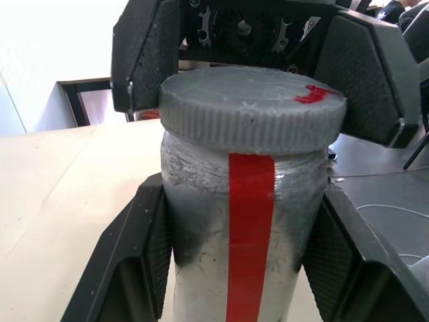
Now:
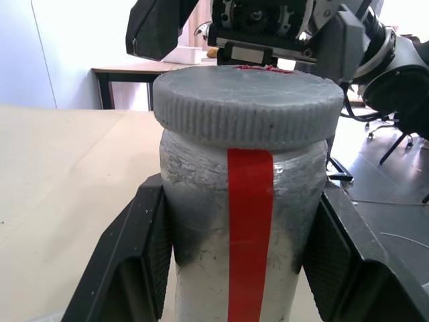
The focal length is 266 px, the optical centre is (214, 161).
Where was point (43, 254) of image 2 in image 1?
[23, 306]
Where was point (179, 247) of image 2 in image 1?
on the gripper
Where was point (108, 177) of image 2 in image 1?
[85, 205]
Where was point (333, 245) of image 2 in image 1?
on the gripper
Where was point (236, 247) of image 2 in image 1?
on the gripper
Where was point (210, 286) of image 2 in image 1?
moved
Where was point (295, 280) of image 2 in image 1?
on the gripper
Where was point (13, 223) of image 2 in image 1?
out of view
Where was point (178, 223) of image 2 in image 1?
on the gripper
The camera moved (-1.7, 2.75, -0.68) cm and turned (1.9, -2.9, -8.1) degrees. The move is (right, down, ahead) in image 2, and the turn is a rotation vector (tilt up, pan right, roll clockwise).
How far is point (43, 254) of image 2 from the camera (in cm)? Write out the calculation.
Match in image 1: (23, 306)
Lens distortion: small
Corrected for the turn = (23, 306) rotated by (-1.9, 2.9, 8.1) degrees = (21, 285)
Disparity in y = 285 - 254 = 31 px
Pixels from centre = 285 - 161 = 124 px
Depth = (focal length * move down - pixels from centre * move ahead) / disparity = (266 * 2.75 - 124 * (-0.68)) / 31 = (731.5 - (-84.32)) / 31 = 815.82 / 31 = 26.3 cm
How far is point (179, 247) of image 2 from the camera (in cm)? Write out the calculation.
Match in image 1: it moves with the camera, so can't triangulate
Estimated depth ≈ 7.6 cm
